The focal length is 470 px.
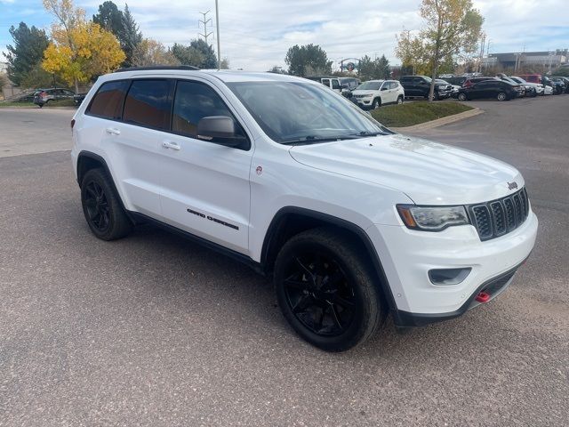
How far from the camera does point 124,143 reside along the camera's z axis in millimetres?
4520

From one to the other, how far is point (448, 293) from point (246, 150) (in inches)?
65.9

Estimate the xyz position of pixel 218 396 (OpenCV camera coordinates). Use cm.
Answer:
(-38, 105, 271)

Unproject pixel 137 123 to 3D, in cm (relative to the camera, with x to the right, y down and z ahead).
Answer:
(-139, -85, 447)

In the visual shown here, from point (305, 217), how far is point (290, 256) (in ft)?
0.92

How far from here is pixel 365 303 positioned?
282cm

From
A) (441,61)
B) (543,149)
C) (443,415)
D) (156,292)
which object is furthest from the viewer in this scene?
(441,61)

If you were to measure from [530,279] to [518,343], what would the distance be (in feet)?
4.04

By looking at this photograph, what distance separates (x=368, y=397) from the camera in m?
2.73

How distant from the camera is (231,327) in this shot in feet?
11.3

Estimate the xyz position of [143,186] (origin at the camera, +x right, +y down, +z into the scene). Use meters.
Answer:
(-1.29, -0.25, 4.35)

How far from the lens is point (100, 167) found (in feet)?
16.7

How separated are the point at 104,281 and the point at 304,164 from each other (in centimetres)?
223

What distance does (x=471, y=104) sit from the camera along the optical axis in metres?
29.8

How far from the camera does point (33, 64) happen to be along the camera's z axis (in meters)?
59.2

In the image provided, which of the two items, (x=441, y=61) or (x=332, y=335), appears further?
(x=441, y=61)

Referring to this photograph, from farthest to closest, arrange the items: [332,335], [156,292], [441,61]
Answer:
[441,61] → [156,292] → [332,335]

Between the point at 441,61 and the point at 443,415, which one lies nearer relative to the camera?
the point at 443,415

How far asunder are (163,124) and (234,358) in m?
2.17

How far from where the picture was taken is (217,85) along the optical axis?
3.76 metres

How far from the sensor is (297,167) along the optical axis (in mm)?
3104

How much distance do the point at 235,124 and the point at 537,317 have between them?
2718mm

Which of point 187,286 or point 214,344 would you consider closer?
point 214,344
